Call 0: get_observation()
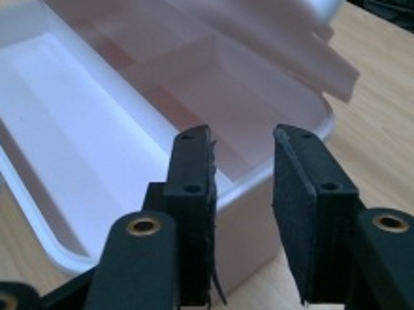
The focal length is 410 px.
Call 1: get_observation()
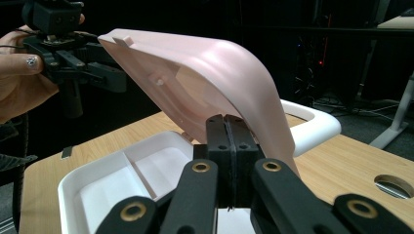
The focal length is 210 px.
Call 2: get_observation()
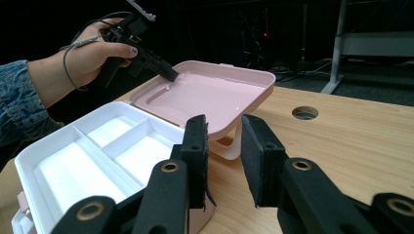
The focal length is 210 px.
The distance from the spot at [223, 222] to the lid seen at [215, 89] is 20.9 centimeters.
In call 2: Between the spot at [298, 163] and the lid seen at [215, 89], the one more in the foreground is the spot at [298, 163].
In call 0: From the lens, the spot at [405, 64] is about 47.3 centimeters away.
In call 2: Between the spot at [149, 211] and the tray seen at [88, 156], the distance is 28.6 centimeters.
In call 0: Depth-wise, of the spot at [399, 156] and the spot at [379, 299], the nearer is the spot at [379, 299].
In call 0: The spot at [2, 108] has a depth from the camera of 24.7 centimeters.
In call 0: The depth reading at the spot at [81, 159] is 22.4 centimeters.
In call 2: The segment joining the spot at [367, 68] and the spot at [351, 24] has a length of 42.8 centimeters.
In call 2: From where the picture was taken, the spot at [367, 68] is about 177.4 centimeters away.
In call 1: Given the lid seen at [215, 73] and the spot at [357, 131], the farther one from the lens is the spot at [357, 131].
